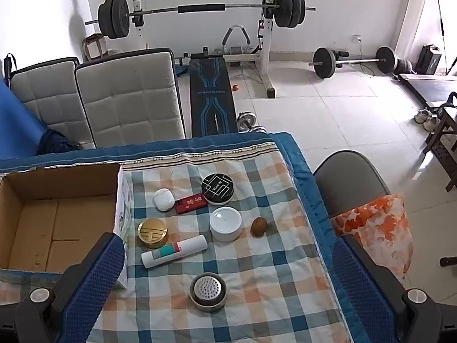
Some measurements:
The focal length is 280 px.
1. Panning which way, right or left, would bring the orange patterned cloth seen at <378, 232> through the centre of the view before it exits?
right
2. Reading the picture upward from its lower edge, which comes last, the brown nut seen at <258, 226> or the steel strainer cup?
the brown nut
